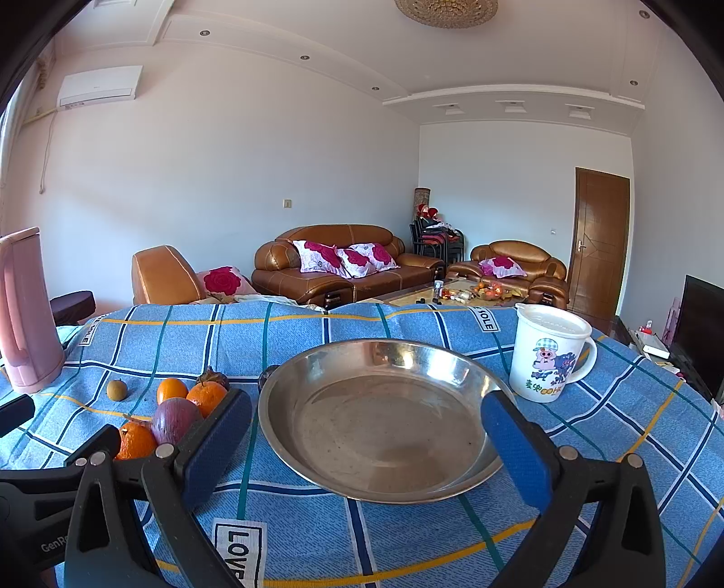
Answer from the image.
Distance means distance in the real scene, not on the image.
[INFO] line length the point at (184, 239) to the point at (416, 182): 3.69 m
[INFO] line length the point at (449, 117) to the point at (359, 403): 4.76 m
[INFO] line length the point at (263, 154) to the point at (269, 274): 1.25 m
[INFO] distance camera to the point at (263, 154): 2.33 m
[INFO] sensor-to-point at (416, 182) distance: 4.28 m
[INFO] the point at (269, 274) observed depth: 2.42 m
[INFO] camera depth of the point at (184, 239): 2.00 m
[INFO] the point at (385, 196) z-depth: 3.81 m
